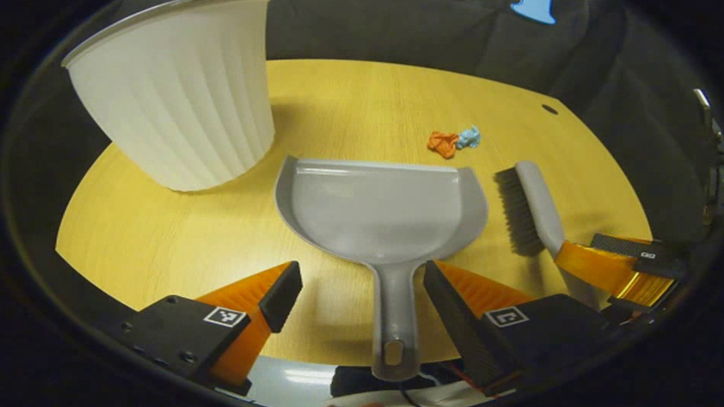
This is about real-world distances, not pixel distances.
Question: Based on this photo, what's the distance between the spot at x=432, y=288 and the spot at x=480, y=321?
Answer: I get 0.060 m.

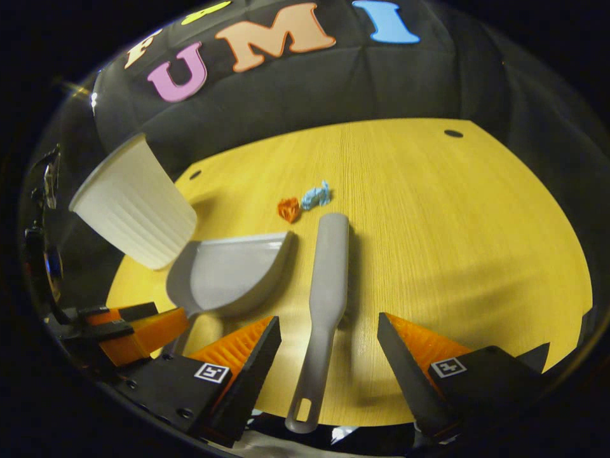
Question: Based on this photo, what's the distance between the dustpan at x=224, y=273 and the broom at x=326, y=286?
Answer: I get 0.160 m.

